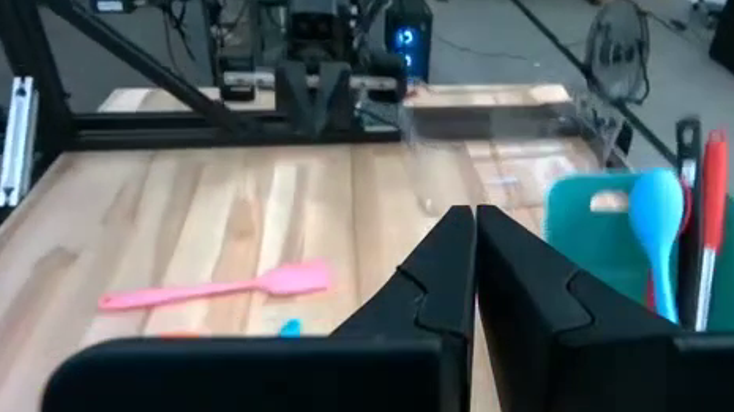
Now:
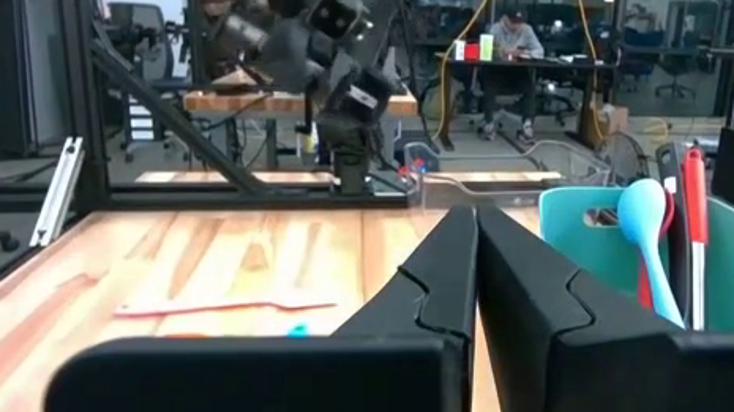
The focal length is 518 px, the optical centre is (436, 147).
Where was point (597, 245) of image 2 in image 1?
[602, 232]
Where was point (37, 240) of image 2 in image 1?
[4, 199]
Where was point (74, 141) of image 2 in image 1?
[24, 81]
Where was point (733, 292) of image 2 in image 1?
out of view
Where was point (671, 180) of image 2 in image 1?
[690, 169]
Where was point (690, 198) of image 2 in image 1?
[709, 198]
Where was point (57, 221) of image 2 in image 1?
[23, 175]
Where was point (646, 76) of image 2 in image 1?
out of view
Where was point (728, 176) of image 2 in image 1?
[728, 40]
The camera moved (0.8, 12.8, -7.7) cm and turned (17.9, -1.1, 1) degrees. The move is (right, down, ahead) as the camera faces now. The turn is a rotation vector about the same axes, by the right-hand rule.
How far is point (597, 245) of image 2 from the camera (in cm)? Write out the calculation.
In image 1: (602, 232)
Lens distortion: small
Corrected for the turn = (602, 232) rotated by (-17.9, 1.1, -1) degrees = (635, 411)
Shift in y = 411 − 245 = 166 px
Pixels from centre = 411 − 147 = 264 px
Depth = (focal length × move down − pixels from centre × move ahead) ÷ shift = (518 × 12.8 − 264 × (-7.7)) ÷ 166 = (6630.4 − (-2032.8)) ÷ 166 = 8663.2 ÷ 166 = 52.2 cm
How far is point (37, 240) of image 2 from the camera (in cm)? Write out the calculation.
In image 1: (4, 199)
Lens distortion: small
Corrected for the turn = (4, 199) rotated by (-17.9, 1.1, -1) degrees = (-14, 380)
Shift in y = 380 − 240 = 140 px
Pixels from centre = 380 − 147 = 233 px
Depth = (focal length × move down − pixels from centre × move ahead) ÷ shift = (518 × 12.8 − 233 × (-7.7)) ÷ 140 = (6630.4 − (-1794.1)) ÷ 140 = 8424.5 ÷ 140 = 60.2 cm
